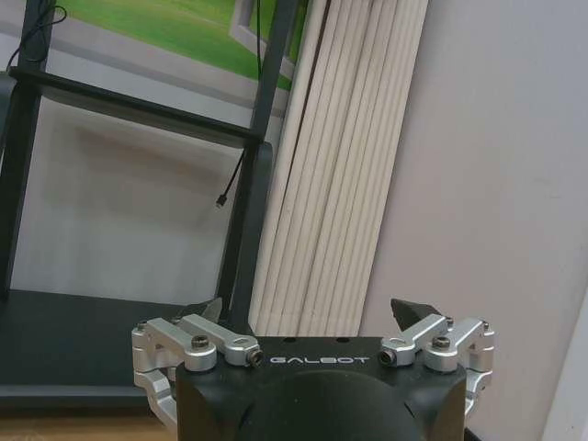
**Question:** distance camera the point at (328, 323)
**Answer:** 110.7 centimetres

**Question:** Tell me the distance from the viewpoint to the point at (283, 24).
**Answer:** 93.1 centimetres

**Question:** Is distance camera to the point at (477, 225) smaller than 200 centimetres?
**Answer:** Yes

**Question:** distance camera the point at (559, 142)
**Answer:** 71.2 centimetres

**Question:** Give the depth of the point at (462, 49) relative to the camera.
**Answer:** 97.5 centimetres

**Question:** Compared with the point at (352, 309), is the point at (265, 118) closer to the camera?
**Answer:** Yes

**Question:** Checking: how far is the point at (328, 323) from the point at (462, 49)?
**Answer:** 87.3 centimetres

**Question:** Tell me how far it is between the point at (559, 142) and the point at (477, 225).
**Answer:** 23.4 centimetres

